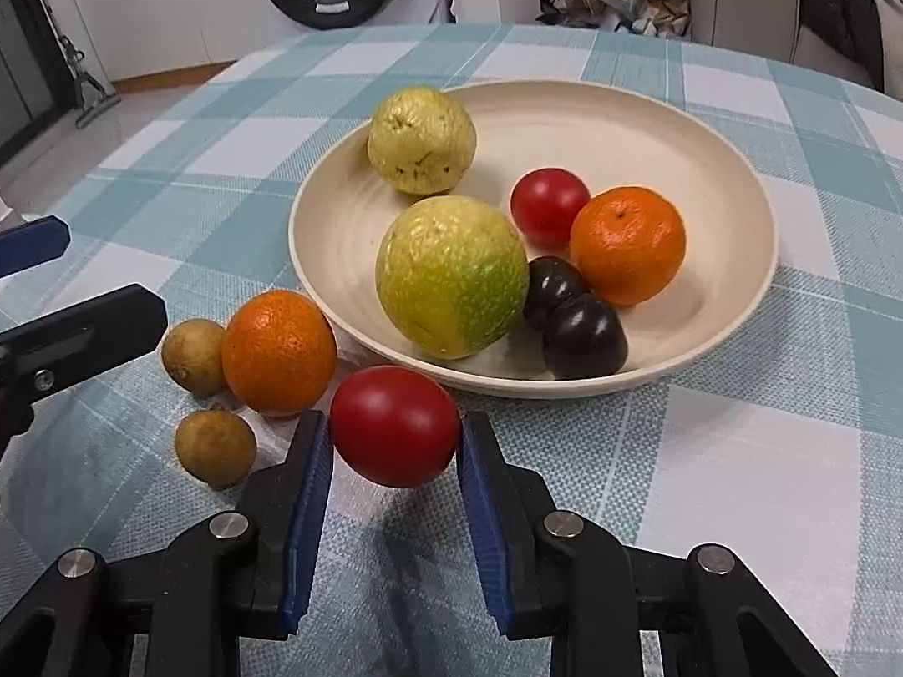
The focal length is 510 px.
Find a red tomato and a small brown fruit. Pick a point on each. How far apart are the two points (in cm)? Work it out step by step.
Red tomato: pixel (393, 421), depth: about 11.0 cm
Small brown fruit: pixel (190, 354), depth: about 16.6 cm
Difference in the image plane: about 7.0 cm
Depth difference = 16.6 - 11.0 = 5.6 cm
Total distance = sqrt(difference in the image plane^2 + depth difference^2) = sqrt(7.0^2 + 5.6^2) = 9.0 cm
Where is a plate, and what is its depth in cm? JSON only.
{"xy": [611, 135], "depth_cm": 23.5}
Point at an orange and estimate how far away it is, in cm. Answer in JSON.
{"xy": [626, 245], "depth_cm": 14.7}
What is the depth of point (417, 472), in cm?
11.2
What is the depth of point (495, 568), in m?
0.078
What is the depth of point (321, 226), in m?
0.212
